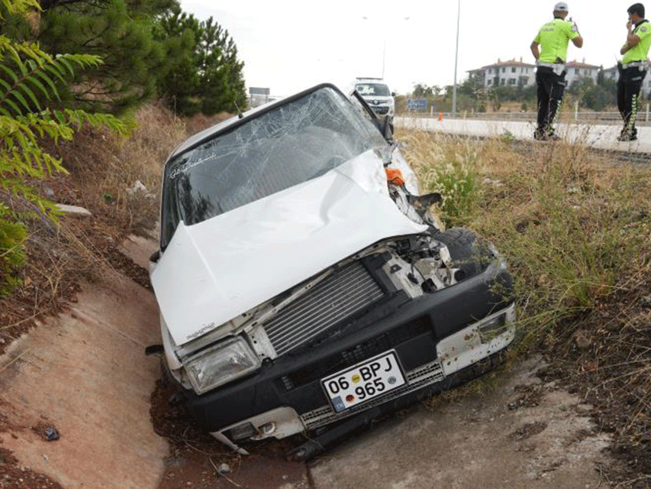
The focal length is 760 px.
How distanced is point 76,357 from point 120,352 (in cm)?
45

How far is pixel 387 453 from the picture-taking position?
13.5ft

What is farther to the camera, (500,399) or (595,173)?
(595,173)

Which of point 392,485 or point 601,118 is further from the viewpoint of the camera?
point 601,118

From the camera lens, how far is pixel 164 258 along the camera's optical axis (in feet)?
16.1

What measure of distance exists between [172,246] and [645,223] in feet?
9.90

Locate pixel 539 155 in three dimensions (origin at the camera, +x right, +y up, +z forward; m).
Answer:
(2.10, 0.87, 7.59)

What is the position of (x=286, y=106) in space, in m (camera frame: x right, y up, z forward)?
(-0.29, 1.02, 5.66)

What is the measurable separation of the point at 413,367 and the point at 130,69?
5.14 meters

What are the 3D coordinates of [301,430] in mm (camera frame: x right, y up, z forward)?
(-133, -1007, 4132)

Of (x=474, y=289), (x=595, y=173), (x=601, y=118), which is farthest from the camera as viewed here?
(x=601, y=118)

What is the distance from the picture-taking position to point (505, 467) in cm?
357

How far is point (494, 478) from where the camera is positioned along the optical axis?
3.52 metres

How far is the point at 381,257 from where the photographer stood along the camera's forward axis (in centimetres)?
416

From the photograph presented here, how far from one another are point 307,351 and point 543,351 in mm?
1497

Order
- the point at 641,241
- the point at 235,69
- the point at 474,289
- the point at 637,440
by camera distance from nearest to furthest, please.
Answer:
the point at 637,440 → the point at 474,289 → the point at 641,241 → the point at 235,69

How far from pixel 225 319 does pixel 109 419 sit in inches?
42.7

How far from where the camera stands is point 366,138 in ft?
17.9

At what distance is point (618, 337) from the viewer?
165 inches

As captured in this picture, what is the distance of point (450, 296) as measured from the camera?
13.1ft

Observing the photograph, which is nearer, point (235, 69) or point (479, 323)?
point (479, 323)

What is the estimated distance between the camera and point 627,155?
7659mm

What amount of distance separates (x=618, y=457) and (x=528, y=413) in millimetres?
663
